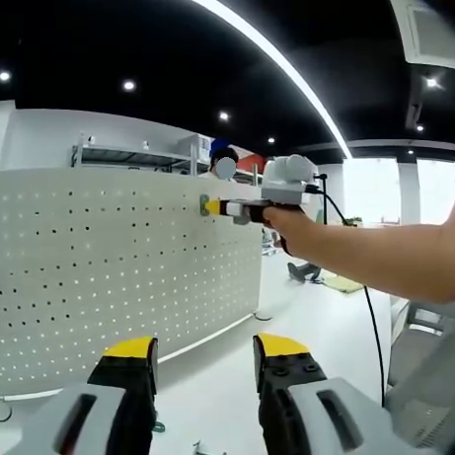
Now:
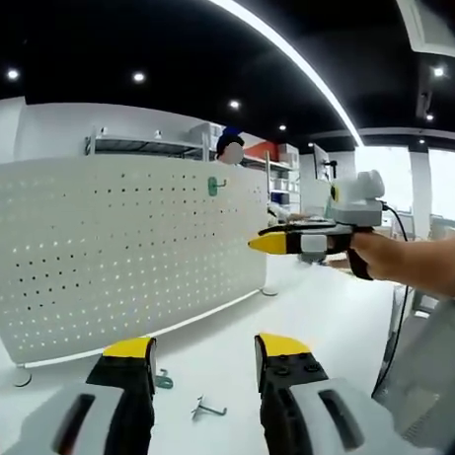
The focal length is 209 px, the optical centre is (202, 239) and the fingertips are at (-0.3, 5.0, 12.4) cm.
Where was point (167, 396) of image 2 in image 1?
[160, 439]
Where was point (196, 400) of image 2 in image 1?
[193, 446]
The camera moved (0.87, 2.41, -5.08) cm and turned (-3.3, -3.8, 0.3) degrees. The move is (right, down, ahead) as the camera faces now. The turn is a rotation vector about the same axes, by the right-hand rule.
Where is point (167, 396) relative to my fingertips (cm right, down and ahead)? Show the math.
Match in image 1: (160, 439)
Lens distortion: too large to triangulate
Depth by eye ≈ 25.0 cm
Right of the camera ≈ -5.3 cm
Down from the camera ≈ 23.8 cm
Offset = (right, down, depth) - fingertips = (-5.3, 23.8, 25.0) - (-0.3, 5.0, 12.4) = (-5.0, 18.8, 12.6) cm
Between the fingers? no
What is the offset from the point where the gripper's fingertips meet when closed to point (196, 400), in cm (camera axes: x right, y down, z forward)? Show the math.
Match in image 1: (193, 446)
Lens distortion: too large to triangulate
Depth by eye ≈ 24.2 cm
Right of the camera ≈ -0.8 cm
Down from the camera ≈ 23.7 cm
Offset = (right, down, depth) - fingertips = (-0.8, 23.7, 24.2) - (-0.3, 5.0, 12.4) = (-0.5, 18.7, 11.8) cm
Between the fingers? no
